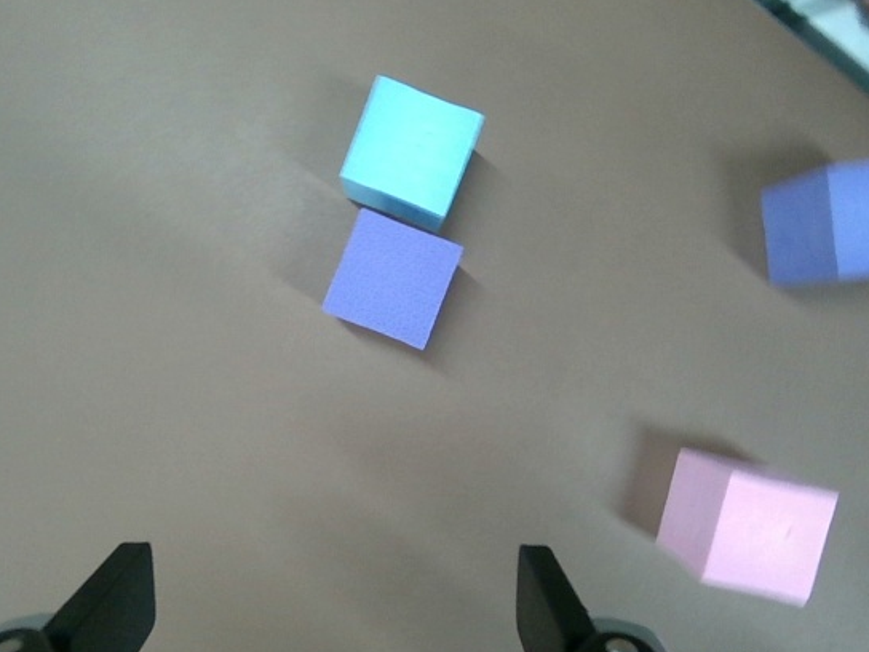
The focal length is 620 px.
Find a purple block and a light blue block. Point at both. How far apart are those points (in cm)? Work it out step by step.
Purple block: at (392, 282), depth: about 33.9 cm
Light blue block: at (412, 143), depth: about 33.5 cm
Offset across the image: about 7.6 cm
Depth offset = 33.9 - 33.5 = 0.4 cm
Distance = sqrt(offset across the image^2 + depth offset^2) = sqrt(7.6^2 + 0.4^2) = 7.6 cm
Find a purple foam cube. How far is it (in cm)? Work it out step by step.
Position in the image: (821, 214)
Edges: (819, 170), (829, 281)
Apparent size = sqrt((829 - 819)^2 + (281 - 170)^2) = 111 px
Physical size: about 6.2 cm
Distance = focal length * physical size / apparent size = 620 * 6.2 / 111 = 34.6 cm
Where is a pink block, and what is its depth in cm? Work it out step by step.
Position in the image: (746, 529)
Edges: (728, 587), (759, 472)
Apparent size = sqrt((759 - 728)^2 + (587 - 472)^2) = 119 px
Physical size: about 6.7 cm
Distance = focal length * physical size / apparent size = 620 * 6.7 / 119 = 34.9 cm
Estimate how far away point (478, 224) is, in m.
0.392
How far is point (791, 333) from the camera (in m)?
0.393
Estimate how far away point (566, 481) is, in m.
0.399
